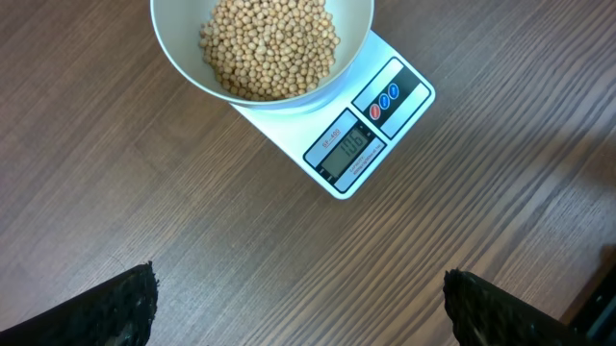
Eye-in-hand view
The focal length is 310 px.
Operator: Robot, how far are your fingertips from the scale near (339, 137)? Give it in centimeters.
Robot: 22.3 centimeters.
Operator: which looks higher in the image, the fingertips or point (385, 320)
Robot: The fingertips.
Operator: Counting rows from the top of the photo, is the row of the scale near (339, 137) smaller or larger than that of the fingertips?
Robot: Smaller.
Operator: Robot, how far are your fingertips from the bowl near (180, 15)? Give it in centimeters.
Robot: 25.3 centimeters.
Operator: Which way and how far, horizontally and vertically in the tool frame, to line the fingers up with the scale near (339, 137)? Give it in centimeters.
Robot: 3.0 centimeters to the right, 3.0 centimeters down.
